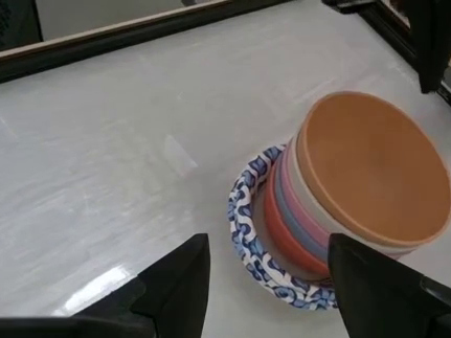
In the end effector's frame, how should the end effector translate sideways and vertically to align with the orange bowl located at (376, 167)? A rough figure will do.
right by 13 cm, down by 4 cm

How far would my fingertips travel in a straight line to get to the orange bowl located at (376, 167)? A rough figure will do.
about 27 cm

